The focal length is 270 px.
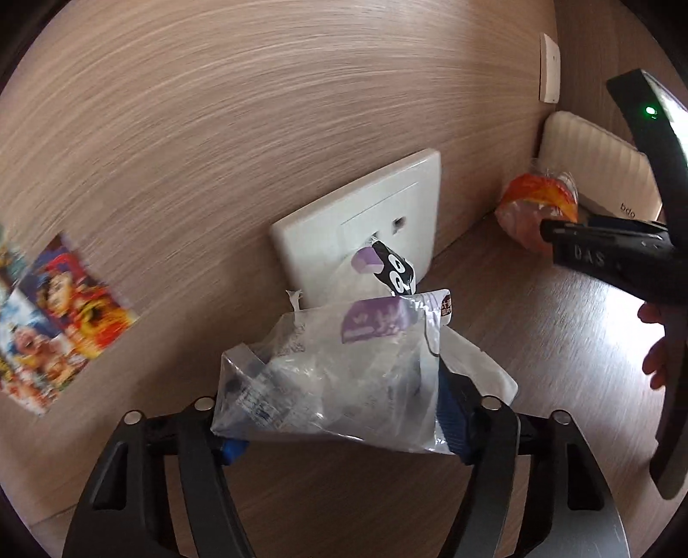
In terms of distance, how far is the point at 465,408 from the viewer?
71 millimetres

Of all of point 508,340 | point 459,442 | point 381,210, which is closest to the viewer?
point 459,442

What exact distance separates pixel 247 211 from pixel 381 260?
0.150ft

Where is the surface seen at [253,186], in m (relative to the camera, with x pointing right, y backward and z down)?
(-0.023, -0.062, -0.024)

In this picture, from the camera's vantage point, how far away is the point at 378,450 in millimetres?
101

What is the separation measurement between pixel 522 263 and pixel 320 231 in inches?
6.41

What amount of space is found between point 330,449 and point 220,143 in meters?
0.12

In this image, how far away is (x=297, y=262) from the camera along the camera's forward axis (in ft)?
0.25

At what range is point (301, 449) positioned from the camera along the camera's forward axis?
10.4 centimetres

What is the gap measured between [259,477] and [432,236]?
0.14 metres

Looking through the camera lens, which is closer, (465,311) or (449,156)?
(449,156)

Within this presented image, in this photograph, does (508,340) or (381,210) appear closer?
(381,210)

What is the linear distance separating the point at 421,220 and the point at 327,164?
0.168 feet

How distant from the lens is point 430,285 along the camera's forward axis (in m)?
0.16

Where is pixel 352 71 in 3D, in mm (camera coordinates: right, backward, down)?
(2, -58, -58)

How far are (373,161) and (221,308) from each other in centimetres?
6.7

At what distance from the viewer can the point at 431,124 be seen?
0.09 meters

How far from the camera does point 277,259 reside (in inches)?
3.12

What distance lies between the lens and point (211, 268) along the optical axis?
0.216 feet

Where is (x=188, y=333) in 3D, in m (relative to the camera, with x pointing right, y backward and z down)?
(-0.048, -0.071, 0.016)

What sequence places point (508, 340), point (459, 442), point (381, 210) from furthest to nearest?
point (508, 340), point (381, 210), point (459, 442)

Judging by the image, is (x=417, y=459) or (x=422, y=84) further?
(x=417, y=459)

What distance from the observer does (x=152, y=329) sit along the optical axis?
0.200ft
